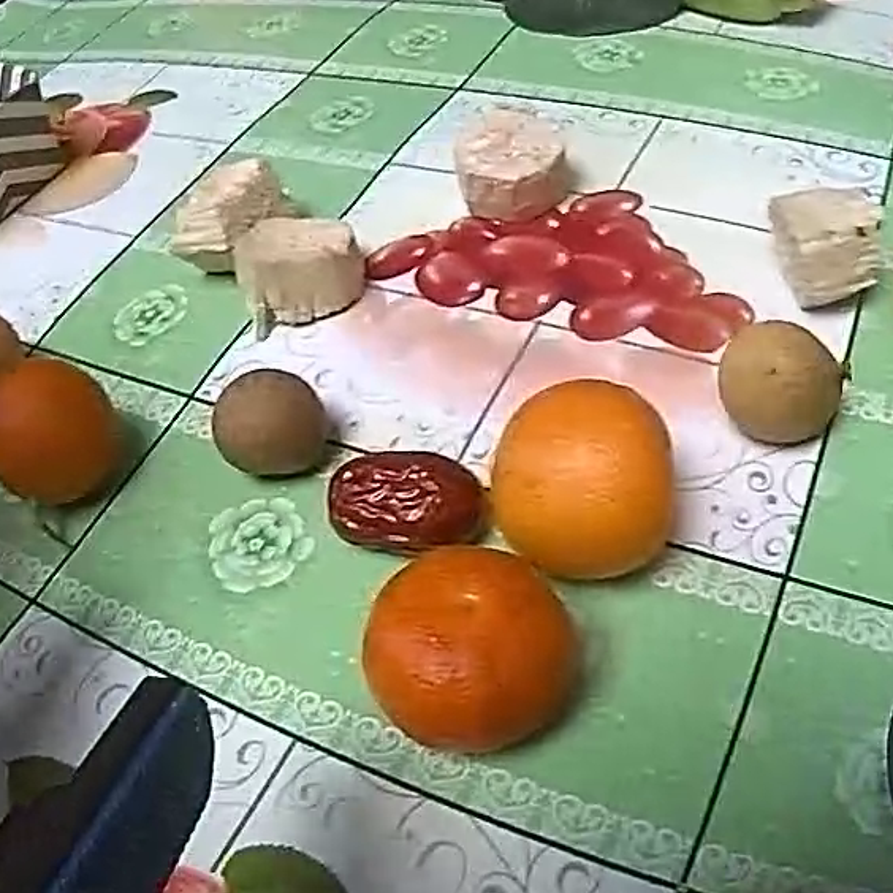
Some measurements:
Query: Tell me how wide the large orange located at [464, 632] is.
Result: 3 centimetres
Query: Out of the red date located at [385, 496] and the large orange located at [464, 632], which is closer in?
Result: the large orange
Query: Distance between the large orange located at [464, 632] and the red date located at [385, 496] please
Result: 4 centimetres
